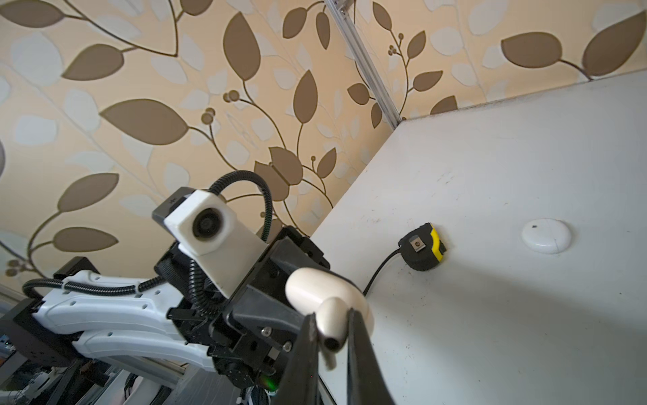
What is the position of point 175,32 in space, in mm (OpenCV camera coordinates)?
(-368, -359, 533)

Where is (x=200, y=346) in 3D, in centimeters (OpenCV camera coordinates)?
(-18.9, 20.2, 32.7)

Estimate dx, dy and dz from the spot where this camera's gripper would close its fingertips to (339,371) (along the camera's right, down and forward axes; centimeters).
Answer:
(1.2, 21.2, 27.1)

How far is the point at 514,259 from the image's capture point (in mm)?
323

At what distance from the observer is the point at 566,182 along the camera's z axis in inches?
13.76

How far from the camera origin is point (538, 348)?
0.817ft

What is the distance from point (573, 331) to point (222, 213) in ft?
1.201

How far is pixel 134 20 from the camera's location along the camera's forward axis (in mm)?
495

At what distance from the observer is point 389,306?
0.387 meters

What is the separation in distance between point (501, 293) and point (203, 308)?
1.161 ft

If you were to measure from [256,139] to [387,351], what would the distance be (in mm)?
569

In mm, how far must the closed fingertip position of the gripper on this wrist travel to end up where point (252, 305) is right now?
88

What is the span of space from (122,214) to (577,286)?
80.6cm

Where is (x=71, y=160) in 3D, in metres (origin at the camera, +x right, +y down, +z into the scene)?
(-0.536, -0.069, 0.468)

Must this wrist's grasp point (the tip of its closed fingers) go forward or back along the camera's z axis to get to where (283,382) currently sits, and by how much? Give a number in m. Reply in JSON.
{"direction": "back", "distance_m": 0.034}

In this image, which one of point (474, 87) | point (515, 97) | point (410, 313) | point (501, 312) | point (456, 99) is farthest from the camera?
point (456, 99)

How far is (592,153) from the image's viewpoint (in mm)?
355

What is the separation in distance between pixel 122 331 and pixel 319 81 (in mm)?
718

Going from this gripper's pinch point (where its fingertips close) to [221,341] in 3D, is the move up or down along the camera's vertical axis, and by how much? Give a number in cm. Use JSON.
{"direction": "down", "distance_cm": 5.2}

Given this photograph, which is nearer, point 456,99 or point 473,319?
point 473,319

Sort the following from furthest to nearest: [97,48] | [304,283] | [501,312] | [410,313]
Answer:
1. [97,48]
2. [410,313]
3. [501,312]
4. [304,283]

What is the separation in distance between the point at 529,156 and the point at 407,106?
1.574 feet

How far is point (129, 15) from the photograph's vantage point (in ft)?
1.608

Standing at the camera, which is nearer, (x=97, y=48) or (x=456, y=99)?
(x=97, y=48)

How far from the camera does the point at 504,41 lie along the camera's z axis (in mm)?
517

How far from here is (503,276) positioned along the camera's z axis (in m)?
0.316
